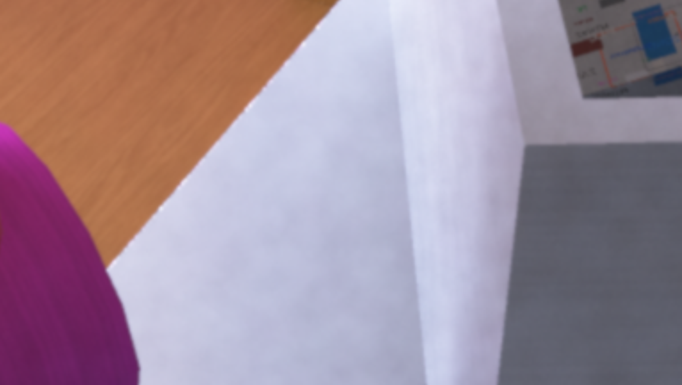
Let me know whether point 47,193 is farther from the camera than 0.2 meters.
yep
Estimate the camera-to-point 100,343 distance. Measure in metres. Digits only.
0.318
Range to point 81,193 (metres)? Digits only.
1.777
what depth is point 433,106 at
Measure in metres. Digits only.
0.451
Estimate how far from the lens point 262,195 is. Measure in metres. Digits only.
0.575
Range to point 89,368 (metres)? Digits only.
0.319
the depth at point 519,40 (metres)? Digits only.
0.288
